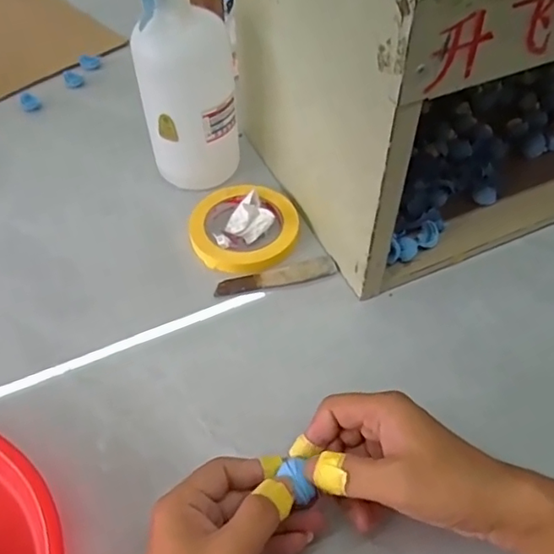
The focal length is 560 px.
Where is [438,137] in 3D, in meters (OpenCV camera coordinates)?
(0.178, -0.154, 0.623)

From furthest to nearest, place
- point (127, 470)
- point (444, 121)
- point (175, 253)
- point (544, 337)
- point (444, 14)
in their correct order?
point (444, 121) → point (175, 253) → point (544, 337) → point (127, 470) → point (444, 14)

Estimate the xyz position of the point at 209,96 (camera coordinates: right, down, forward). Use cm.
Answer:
(-6.5, -17.3, 54.2)

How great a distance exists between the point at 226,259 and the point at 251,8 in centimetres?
23.8

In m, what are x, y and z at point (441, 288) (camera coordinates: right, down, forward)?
(0.154, 0.011, 0.529)

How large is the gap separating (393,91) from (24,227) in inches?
16.36

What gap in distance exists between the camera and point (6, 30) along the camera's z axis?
82.5 centimetres

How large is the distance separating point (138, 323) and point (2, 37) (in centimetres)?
56.0

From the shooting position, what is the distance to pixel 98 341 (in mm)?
503

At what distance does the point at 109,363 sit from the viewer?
486mm

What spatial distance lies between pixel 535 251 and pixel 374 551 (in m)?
0.329

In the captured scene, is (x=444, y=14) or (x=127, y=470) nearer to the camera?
(x=444, y=14)

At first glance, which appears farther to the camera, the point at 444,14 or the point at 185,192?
the point at 185,192

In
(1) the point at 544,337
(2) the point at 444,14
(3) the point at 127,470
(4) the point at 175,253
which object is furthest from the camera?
(4) the point at 175,253

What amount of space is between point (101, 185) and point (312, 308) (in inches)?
11.20

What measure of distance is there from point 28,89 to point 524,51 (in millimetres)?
611

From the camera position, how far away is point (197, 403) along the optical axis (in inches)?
18.31

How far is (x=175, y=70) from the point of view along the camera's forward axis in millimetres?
523

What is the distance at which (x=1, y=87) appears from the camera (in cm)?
73.6

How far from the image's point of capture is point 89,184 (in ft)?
2.073

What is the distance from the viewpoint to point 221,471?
367 mm

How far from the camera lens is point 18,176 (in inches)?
25.28

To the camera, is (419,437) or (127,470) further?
(127,470)
